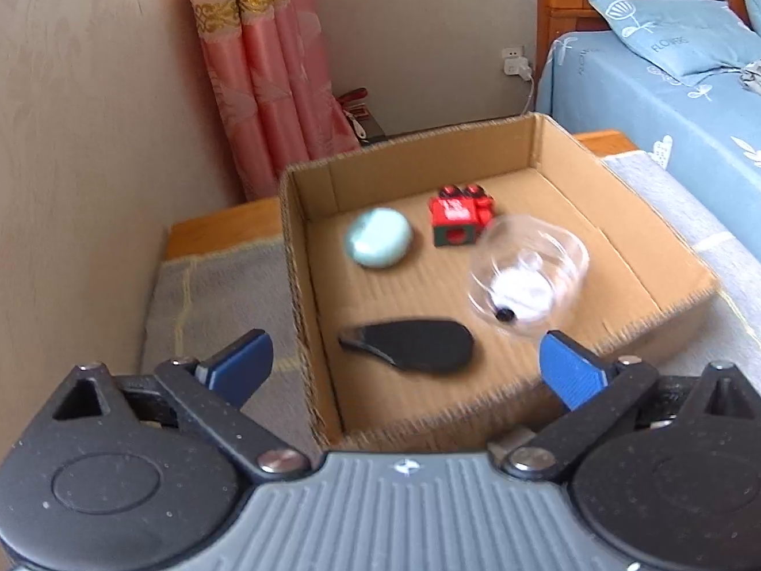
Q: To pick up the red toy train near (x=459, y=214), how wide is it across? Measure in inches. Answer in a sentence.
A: The true width of the red toy train near (x=459, y=214) is 2.2 inches.
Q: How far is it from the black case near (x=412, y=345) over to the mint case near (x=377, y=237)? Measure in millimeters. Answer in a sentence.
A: The black case near (x=412, y=345) and the mint case near (x=377, y=237) are 99 millimeters apart.
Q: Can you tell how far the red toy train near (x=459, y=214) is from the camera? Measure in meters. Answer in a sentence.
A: Seen from the camera, the red toy train near (x=459, y=214) lies at a depth of 0.338 meters.
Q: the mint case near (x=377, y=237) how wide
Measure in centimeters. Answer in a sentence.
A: The mint case near (x=377, y=237) has a width of 5.3 centimeters.
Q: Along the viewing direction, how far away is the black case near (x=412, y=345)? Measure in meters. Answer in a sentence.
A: The black case near (x=412, y=345) has a depth from the camera of 0.264 meters.
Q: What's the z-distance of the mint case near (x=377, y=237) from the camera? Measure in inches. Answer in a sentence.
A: Looking through the camera, the mint case near (x=377, y=237) is about 13.1 inches away.
